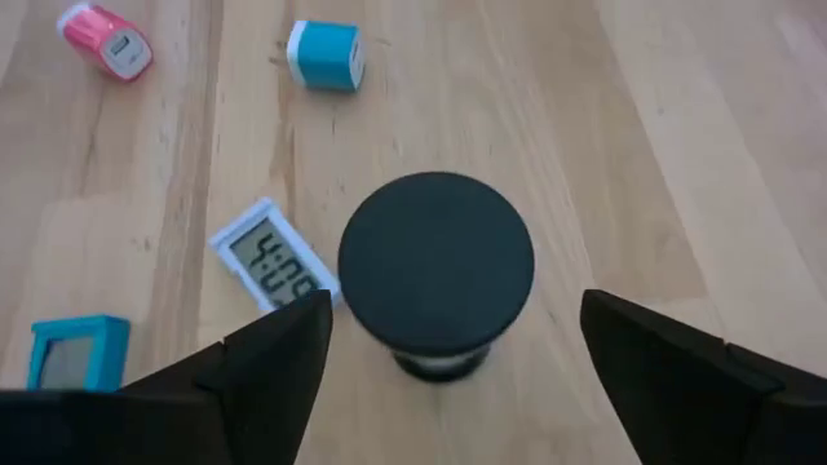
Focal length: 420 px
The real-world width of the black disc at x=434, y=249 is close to 5.0 cm.
